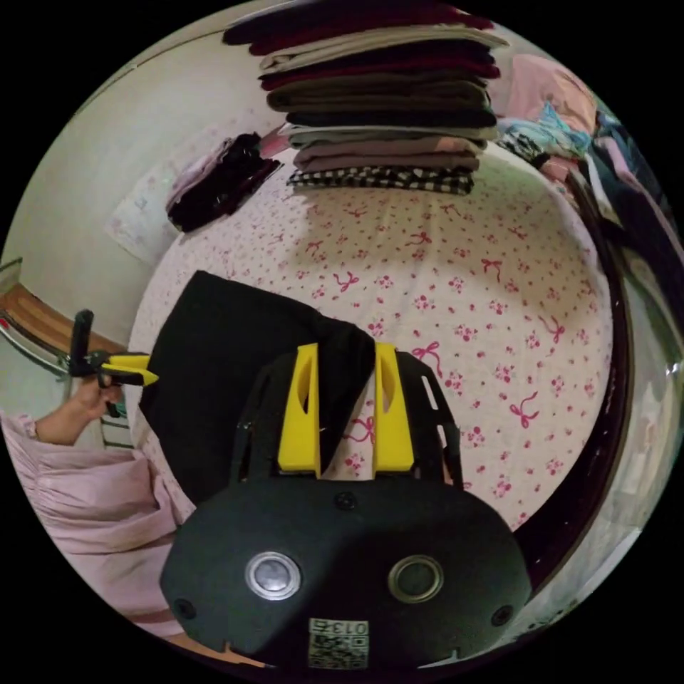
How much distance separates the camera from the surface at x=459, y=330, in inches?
roughly 7.6 inches

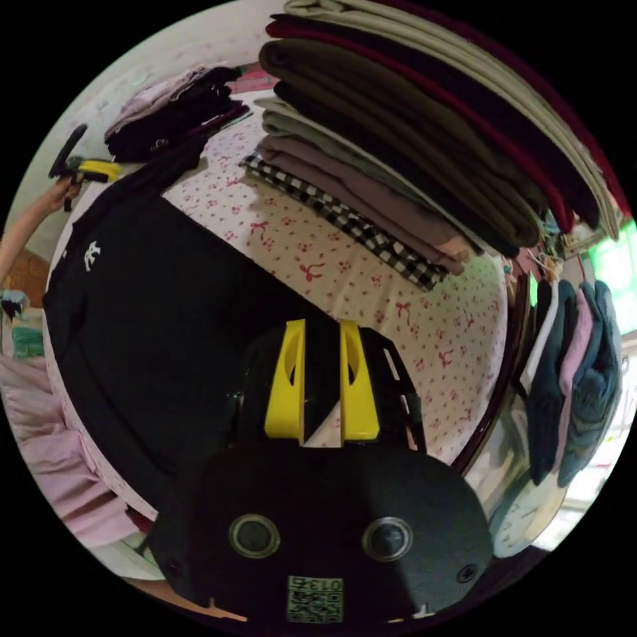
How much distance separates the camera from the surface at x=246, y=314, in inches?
roughly 9.8 inches

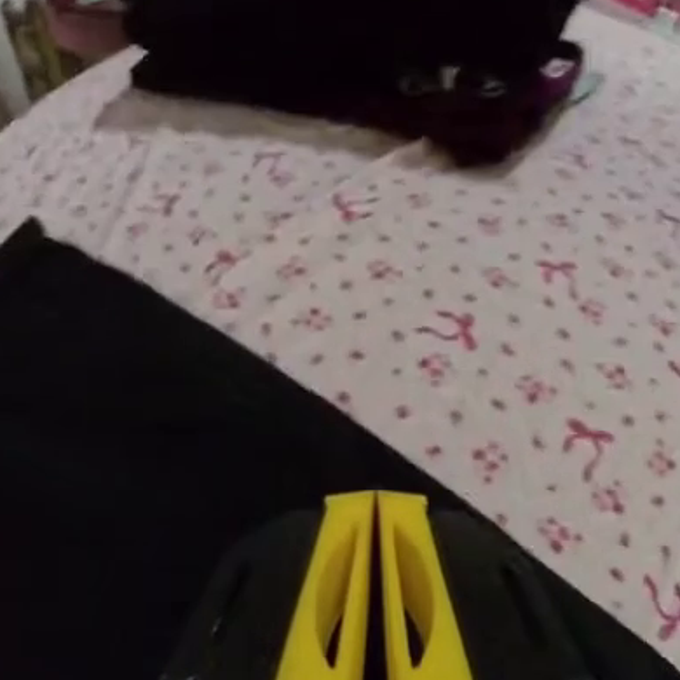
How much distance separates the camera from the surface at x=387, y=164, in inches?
roughly 16.5 inches

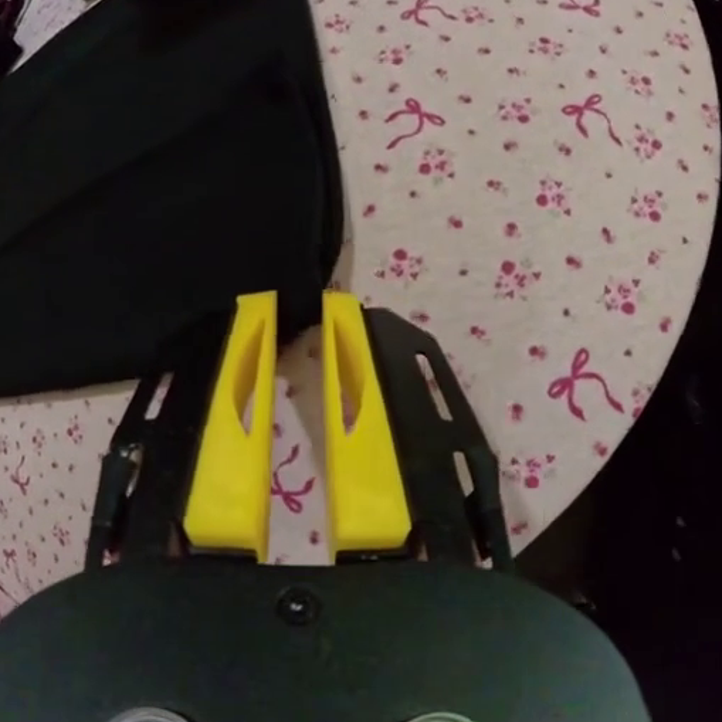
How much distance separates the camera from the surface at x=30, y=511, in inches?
roughly 10.8 inches

